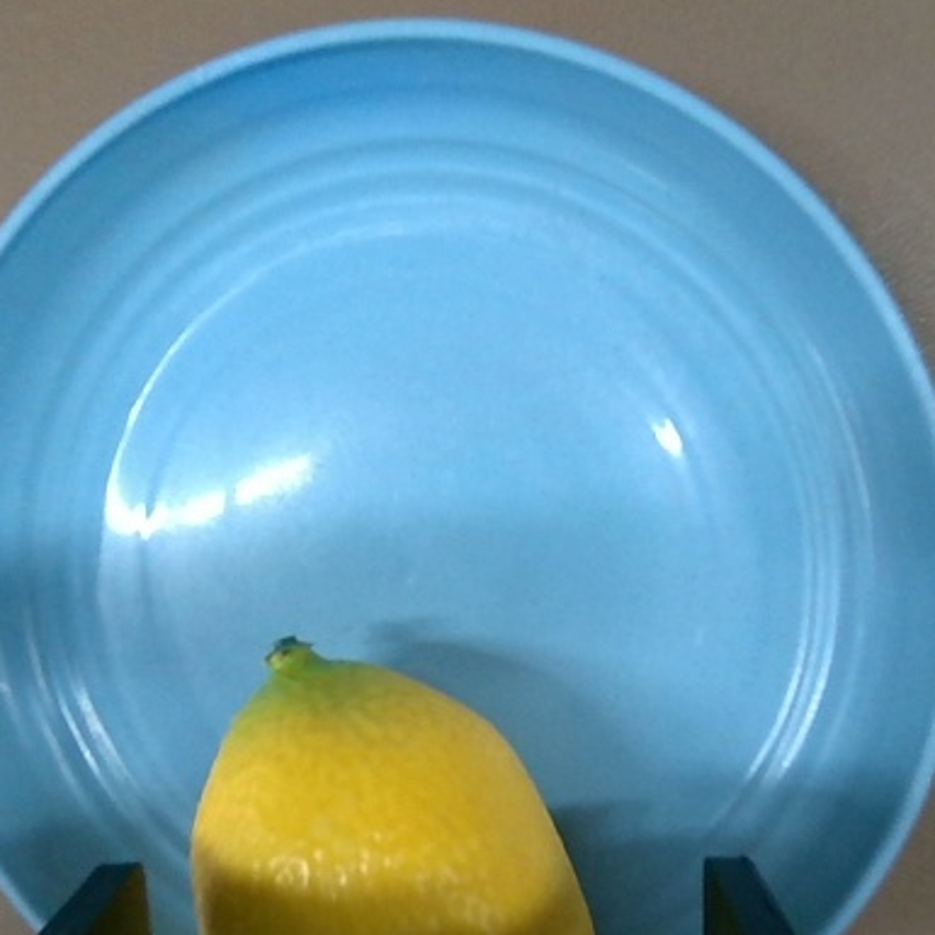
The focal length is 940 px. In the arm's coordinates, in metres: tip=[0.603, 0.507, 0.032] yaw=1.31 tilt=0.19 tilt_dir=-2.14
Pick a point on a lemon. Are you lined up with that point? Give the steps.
Lemon: at (397, 928)
Going straight down, the gripper lands at: (429, 872)
Offset right in the image ≈ 0.002 m
Offset up in the image ≈ 0.005 m (measured parallel to the ground, though from here the point appears below the landing spot)
Image right, in the arm's axes = (cos(yaw), sin(yaw)) = (cos(1.31), sin(1.31)) = (0.258, 0.966)
Image up, in the arm's axes = (-sin(yaw), cos(yaw)) = (-0.966, 0.258)
Move = offset right × image right + offset up × image up = 0.002 × (0.258, 0.966) + 0.005 × (-0.966, 0.258) = (-0.004, 0.003) m
Target = tip + move = (0.603, 0.507) + (-0.004, 0.003) = (0.599, 0.510) m
Distance to move = √((-0.004)² + 0.003²) = 0.005 m
Lined up (within 0.02 m)? 0.005 < 0.02, so yes
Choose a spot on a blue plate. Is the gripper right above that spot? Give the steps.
Blue plate: at (423, 346)
Going straight down, the gripper lands at: (429, 872)
Offset right in the image ≈ -0.006 m
Offset up in the image ≈ 0.095 m
Image right, in the arm's axes = (cos(yaw), sin(yaw)) = (cos(1.31), sin(1.31)) = (0.258, 0.966)
Image up, in the arm's axes = (-sin(yaw), cos(yaw)) = (-0.966, 0.258)
Move = offset right × image right + offset up × image up = -0.006 × (0.258, 0.966) + 0.095 × (-0.966, 0.258) = (-0.093, 0.019) m
Target = tip + move = (0.603, 0.507) + (-0.093, 0.019) = (0.510, 0.526) m
Distance to move = √((-0.093)² + 0.019²) = 0.095 m
Lined up (within 0.02 m)? 0.095 ≥ 0.02, so no
